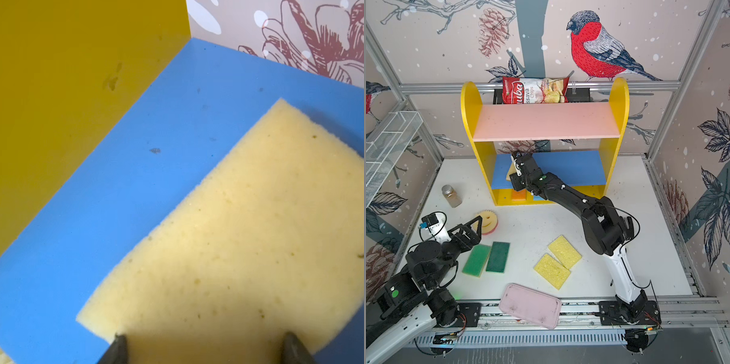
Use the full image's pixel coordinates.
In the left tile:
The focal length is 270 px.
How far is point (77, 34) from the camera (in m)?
0.124
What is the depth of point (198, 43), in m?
0.192
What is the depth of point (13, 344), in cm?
11.3
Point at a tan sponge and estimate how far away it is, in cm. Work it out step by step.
Location: (272, 224)
Edges: (162, 222), (327, 344)
Apparent size = √((327 − 162)² + (344 − 222)²) = 205 px
Actual size ≈ 7.0 cm
Distance = focal length × actual size ÷ apparent size = 270 × 7.0 ÷ 205 = 9.2 cm
